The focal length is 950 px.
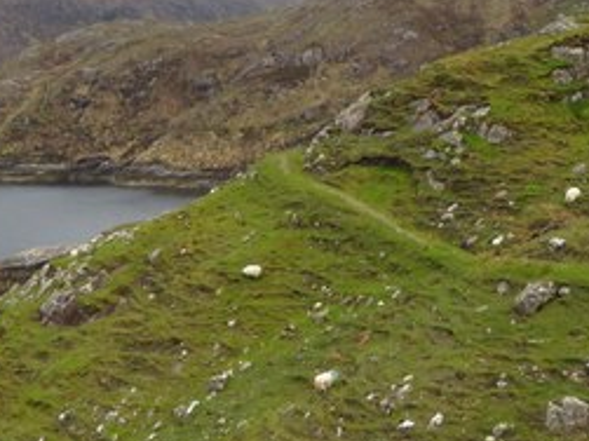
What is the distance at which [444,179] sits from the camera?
160 feet

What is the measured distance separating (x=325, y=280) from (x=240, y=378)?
24.8 ft

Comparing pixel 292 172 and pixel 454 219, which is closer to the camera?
pixel 454 219

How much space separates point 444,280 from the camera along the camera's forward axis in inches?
1537

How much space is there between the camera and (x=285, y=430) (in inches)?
1266

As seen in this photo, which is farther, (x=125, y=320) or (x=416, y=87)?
(x=416, y=87)

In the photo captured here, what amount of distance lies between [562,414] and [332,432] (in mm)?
7047

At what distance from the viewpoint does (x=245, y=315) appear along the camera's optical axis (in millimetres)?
41046

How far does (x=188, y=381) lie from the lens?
37.7 m

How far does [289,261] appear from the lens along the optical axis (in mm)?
44247

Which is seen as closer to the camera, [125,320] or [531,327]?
[531,327]

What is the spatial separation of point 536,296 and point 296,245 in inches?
527

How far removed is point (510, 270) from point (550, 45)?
83.8 ft

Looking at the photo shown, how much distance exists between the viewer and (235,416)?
111ft

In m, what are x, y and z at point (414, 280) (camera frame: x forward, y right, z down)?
(39.94, 4.74, 2.41)

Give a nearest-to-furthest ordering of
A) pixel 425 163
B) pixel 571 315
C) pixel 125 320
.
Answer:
1. pixel 571 315
2. pixel 125 320
3. pixel 425 163

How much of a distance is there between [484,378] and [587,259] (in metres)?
8.18

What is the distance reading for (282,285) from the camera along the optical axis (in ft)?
140

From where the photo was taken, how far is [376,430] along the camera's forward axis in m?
31.1

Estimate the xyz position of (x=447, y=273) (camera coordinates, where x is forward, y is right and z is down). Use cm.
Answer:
(3951, 597, 209)

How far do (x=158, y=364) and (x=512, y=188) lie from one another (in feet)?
61.7

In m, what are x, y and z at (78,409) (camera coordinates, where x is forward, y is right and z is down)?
(37.46, -8.62, 7.57)

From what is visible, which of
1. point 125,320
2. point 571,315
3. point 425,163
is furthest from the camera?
point 425,163
